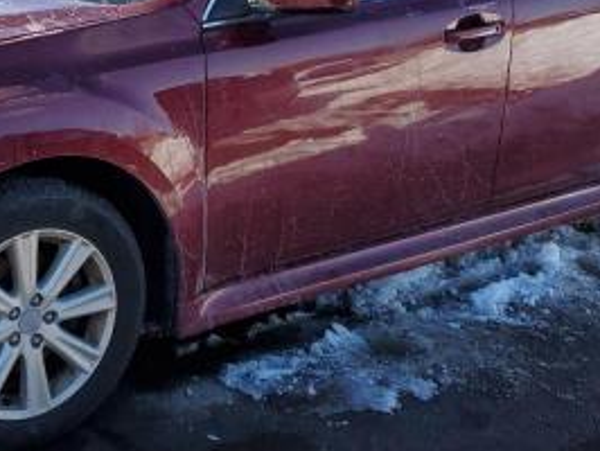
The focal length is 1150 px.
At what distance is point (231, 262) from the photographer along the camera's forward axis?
3.28m

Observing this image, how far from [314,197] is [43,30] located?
3.20ft

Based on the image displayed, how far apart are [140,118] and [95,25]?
0.28m

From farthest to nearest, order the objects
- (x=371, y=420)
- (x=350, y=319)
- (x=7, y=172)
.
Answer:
1. (x=350, y=319)
2. (x=371, y=420)
3. (x=7, y=172)

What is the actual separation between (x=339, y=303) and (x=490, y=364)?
57cm

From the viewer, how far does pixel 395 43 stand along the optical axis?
351cm

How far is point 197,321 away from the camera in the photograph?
3250 millimetres

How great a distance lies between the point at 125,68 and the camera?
9.59 ft

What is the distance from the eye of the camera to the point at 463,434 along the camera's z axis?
3.33m

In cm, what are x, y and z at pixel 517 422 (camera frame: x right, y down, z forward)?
(60, 55, 341)

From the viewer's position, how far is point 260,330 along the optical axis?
12.5ft

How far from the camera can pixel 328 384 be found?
3.51 metres

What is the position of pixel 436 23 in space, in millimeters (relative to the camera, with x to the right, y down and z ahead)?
(422, -630, 3623)

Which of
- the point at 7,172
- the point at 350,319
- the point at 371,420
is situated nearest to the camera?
the point at 7,172

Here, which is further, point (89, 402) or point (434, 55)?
point (434, 55)

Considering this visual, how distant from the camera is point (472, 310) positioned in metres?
4.12

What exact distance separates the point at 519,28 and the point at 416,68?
50 cm

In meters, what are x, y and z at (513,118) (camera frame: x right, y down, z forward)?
(0.70, -0.36, 3.93)

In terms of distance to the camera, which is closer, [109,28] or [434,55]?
[109,28]

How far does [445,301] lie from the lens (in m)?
4.16

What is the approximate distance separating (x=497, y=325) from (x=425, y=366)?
0.45 m

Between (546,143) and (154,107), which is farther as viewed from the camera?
(546,143)

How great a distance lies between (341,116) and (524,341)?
1055 mm
